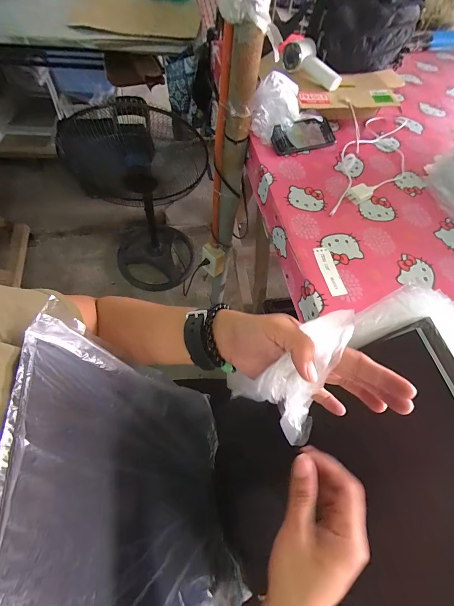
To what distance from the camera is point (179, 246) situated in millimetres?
1509

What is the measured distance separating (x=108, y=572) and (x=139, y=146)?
0.90m

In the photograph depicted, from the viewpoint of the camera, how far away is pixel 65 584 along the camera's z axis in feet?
0.62

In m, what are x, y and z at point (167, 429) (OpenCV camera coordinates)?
(-0.076, 0.161, 0.363)

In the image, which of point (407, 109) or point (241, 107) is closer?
point (241, 107)

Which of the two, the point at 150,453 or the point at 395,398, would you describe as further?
the point at 150,453

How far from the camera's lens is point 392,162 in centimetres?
70.5

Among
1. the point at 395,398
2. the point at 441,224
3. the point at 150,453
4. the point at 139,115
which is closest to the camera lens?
the point at 395,398

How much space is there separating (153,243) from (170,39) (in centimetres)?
85.3

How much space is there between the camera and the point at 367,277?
1.731 ft

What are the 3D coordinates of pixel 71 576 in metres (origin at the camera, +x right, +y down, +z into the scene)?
(-0.106, 0.186, 0.193)

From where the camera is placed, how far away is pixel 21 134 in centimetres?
162.6

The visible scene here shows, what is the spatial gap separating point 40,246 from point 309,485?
174.5 cm

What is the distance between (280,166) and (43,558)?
28.58 inches

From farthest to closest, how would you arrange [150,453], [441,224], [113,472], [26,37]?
[26,37] → [441,224] → [150,453] → [113,472]

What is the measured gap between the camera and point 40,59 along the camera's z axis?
1.23 meters

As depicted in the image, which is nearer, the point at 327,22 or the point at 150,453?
the point at 150,453

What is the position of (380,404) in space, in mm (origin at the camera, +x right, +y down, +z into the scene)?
(129, 85, 240)

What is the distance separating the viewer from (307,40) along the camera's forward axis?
2.251 feet

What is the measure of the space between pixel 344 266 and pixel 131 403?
0.44 m

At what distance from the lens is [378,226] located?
0.60 metres

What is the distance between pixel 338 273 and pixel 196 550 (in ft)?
1.55

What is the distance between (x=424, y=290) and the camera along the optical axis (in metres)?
0.34
